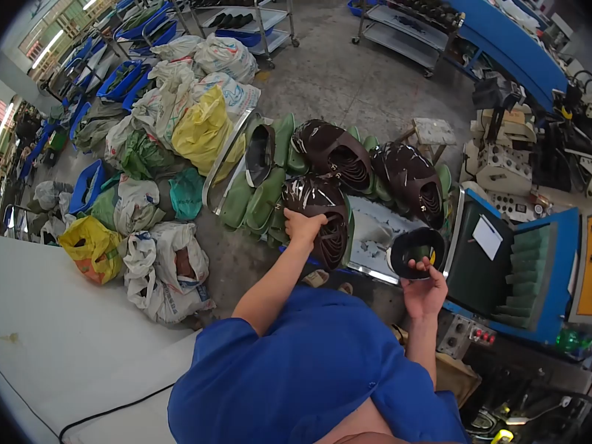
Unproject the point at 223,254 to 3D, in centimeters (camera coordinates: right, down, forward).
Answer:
(-55.3, 24.4, 167.1)

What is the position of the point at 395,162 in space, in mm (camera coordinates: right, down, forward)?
(325, -199, 681)

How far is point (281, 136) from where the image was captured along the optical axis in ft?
2.781

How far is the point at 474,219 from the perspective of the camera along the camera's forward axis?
91.8cm

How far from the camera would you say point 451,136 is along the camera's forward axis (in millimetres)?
1275

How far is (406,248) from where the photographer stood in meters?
0.594

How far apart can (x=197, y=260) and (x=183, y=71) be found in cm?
127.2

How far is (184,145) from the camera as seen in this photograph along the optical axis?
126.8cm

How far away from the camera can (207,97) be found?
120.5 cm

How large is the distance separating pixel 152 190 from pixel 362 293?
5.988 ft

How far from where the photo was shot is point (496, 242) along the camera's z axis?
86.2 centimetres

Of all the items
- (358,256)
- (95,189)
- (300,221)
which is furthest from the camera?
(95,189)

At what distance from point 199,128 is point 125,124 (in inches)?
37.31

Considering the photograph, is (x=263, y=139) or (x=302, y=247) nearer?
(x=302, y=247)

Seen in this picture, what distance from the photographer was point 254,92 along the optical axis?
175.6cm

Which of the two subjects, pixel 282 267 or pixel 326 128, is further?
pixel 326 128

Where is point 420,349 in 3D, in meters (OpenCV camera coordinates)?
(0.273, 0.284, 0.392)

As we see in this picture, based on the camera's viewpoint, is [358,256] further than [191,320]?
No

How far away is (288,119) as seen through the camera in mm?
843

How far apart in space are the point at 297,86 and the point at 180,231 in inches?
66.39

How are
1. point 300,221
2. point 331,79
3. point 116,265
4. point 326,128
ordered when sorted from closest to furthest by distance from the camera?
point 300,221
point 326,128
point 116,265
point 331,79

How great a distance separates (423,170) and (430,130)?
92.5 centimetres

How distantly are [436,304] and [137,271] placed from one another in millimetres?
1476
